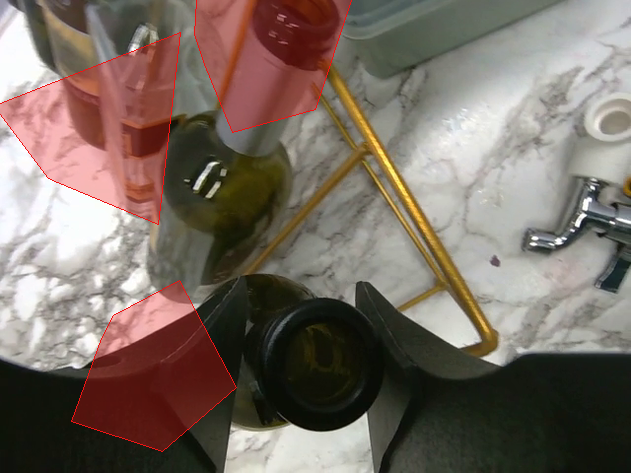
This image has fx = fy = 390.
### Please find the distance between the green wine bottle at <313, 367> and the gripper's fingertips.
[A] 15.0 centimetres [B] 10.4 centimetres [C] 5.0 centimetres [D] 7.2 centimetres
[C] 5.0 centimetres

